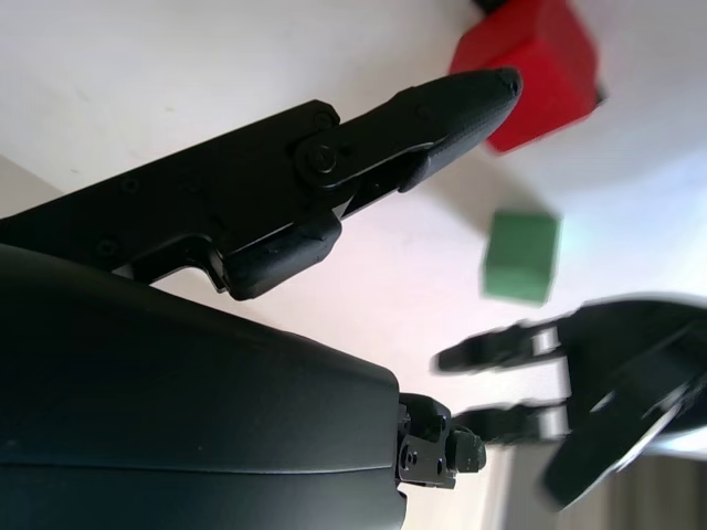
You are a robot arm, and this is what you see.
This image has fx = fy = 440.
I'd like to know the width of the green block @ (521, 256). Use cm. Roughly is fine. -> ~5 cm
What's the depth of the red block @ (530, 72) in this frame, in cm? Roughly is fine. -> ~17 cm
